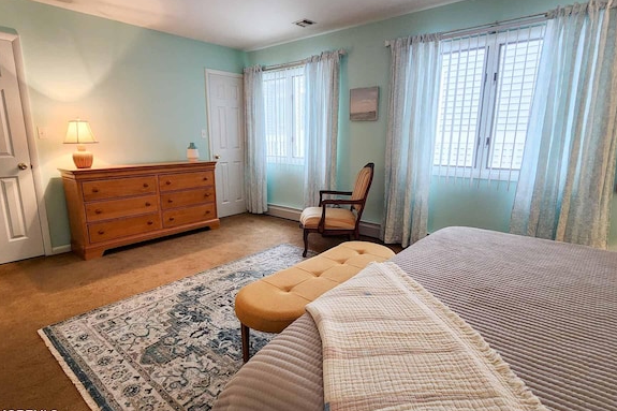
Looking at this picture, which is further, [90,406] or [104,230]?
[104,230]

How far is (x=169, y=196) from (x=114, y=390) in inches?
99.6

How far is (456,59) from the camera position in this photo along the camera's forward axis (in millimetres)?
3151

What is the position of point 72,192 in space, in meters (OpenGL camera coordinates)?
(-2.40, 0.13, -3.12)

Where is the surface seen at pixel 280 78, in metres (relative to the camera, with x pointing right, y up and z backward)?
(-0.41, 1.83, -4.56)

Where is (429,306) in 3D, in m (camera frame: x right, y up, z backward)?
(0.40, -0.33, -1.05)

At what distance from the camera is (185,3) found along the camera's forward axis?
3.12 meters

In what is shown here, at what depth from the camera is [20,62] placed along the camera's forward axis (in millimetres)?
2910

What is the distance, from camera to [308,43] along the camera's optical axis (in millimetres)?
4194

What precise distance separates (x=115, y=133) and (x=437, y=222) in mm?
3830

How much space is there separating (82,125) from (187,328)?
2.51 metres

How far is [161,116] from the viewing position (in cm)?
407

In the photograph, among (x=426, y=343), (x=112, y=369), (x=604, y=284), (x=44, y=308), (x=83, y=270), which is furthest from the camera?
(x=83, y=270)

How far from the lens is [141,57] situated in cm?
378

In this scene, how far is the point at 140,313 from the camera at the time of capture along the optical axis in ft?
7.18

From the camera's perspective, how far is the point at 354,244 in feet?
7.84

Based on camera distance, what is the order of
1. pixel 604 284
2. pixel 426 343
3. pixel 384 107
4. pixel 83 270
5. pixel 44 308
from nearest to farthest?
pixel 426 343
pixel 604 284
pixel 44 308
pixel 83 270
pixel 384 107

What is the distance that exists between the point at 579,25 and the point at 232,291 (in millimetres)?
3444

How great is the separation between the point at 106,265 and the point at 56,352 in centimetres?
137

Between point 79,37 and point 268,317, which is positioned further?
point 79,37

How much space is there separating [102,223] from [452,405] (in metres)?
3.54

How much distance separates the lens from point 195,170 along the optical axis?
3.98 metres

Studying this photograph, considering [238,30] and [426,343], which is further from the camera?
[238,30]
